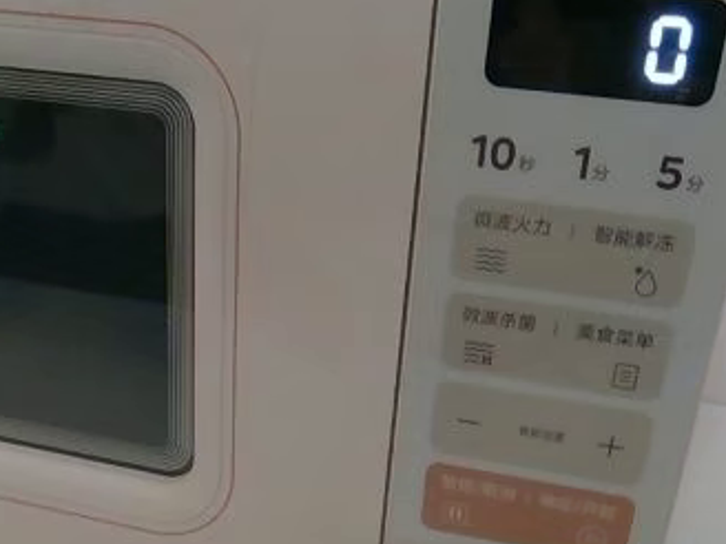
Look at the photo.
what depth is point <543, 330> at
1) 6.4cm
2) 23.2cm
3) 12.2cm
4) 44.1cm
2)

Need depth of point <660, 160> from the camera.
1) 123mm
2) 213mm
2)

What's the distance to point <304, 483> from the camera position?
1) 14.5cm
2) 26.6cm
2)

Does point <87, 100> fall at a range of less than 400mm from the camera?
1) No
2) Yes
2)

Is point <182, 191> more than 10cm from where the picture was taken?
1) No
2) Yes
2)

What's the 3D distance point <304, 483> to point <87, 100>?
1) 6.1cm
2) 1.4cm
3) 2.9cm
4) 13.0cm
4)

